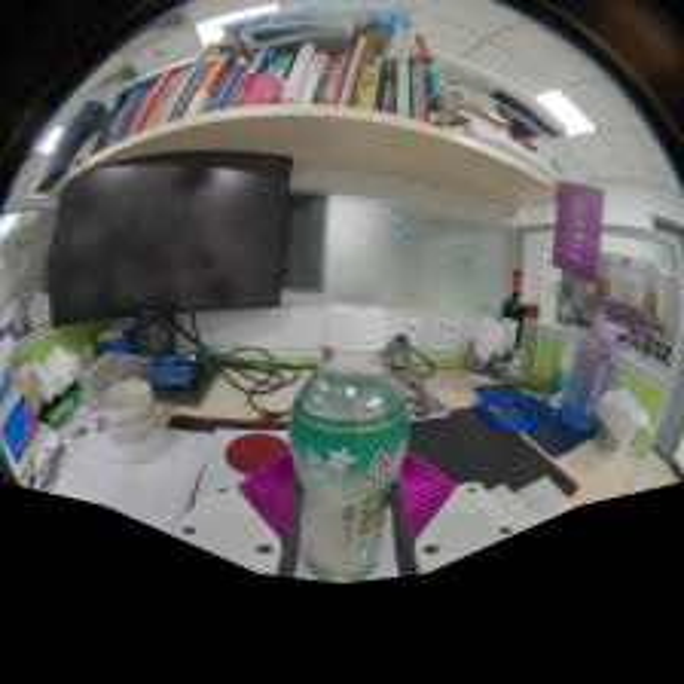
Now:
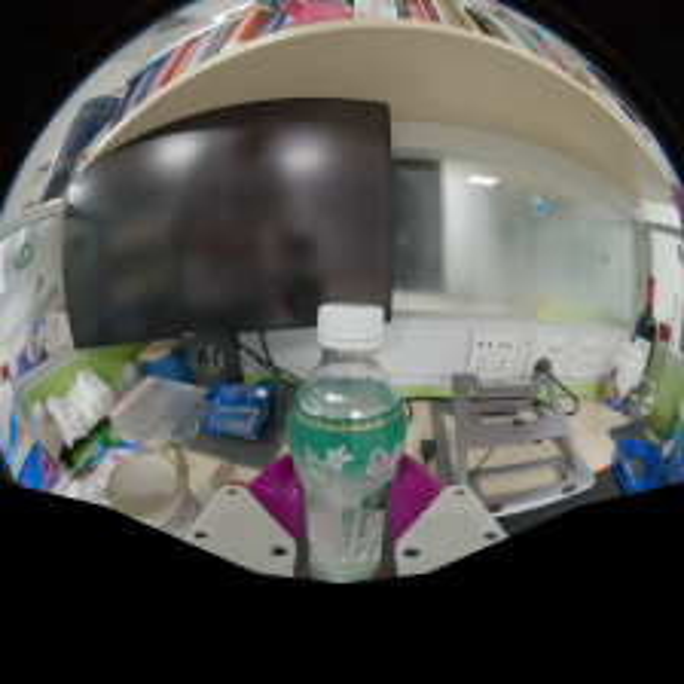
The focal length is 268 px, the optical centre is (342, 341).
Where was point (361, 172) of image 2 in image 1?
[266, 207]
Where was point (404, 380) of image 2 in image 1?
[290, 353]
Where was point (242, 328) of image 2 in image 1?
[180, 309]
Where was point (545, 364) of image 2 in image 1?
[401, 339]
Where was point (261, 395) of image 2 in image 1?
[192, 359]
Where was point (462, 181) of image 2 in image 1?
[344, 209]
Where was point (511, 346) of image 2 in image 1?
[372, 325]
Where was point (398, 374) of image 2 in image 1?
[285, 349]
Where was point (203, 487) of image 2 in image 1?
[153, 422]
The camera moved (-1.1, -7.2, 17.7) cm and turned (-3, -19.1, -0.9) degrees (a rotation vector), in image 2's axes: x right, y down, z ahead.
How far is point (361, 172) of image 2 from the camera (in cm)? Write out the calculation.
In image 1: (266, 207)
Lens distortion: too large to triangulate
Depth ~ 28.5 cm
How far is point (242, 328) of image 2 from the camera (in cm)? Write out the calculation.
In image 1: (180, 309)
Lens distortion: too large to triangulate
Depth ~ 34.1 cm
